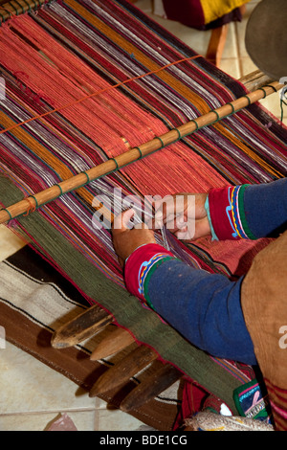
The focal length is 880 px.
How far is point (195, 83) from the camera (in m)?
1.937
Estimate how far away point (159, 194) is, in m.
1.749
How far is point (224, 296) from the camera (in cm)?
141.3
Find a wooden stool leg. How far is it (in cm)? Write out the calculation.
Pixel: (217, 44)
Endpoints: (212, 62), (223, 25)
Apparent size = √((223 - 212)² + (62 - 25)²) = 39 px
Real size ≈ 12.0 cm
Distance from the camera = focal length × real size / apparent size = 880 × 12.0 / 39 = 270.8 cm
